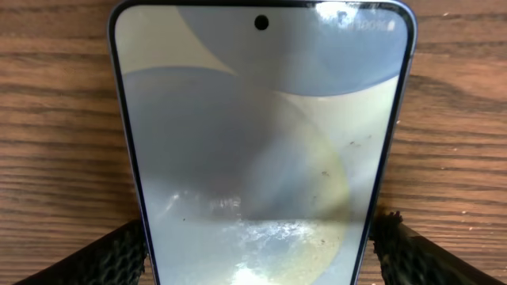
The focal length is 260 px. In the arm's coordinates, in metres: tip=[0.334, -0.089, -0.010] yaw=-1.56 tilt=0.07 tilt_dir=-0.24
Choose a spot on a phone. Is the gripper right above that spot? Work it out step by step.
Phone: at (261, 81)
Going straight down, the gripper lands at: (251, 234)
Gap right in the image: about 0.003 m
Gap up in the image: about 0.057 m
Image right, in the arm's axes = (cos(yaw), sin(yaw)) = (cos(-1.56), sin(-1.56)) = (0.011, -1.000)
Image up, in the arm's axes = (-sin(yaw), cos(yaw)) = (1.000, 0.011)
Move = gap right * image right + gap up * image up = 0.003 * (0.011, -1.000) + 0.057 * (1.000, 0.011) = (0.057, -0.002) m
Goal = tip + move = (0.334, -0.089) + (0.057, -0.002) = (0.391, -0.091) m
Distance to move = sqrt(0.057^2 + (-0.002)^2) = 0.057 m
Lined up (within 0.02 m)? 0.057 >= 0.02, so no
